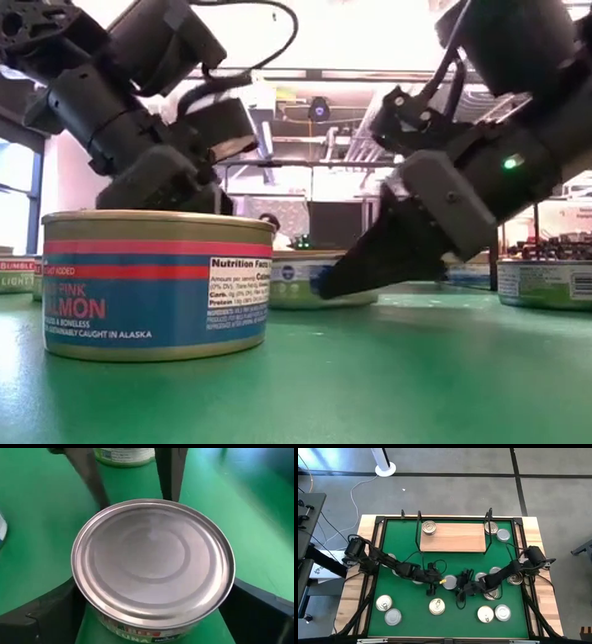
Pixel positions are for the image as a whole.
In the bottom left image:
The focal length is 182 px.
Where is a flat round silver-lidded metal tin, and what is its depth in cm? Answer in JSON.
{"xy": [152, 564], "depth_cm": 8.8}
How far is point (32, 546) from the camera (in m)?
0.140
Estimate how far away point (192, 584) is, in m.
0.082
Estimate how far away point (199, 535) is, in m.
0.097
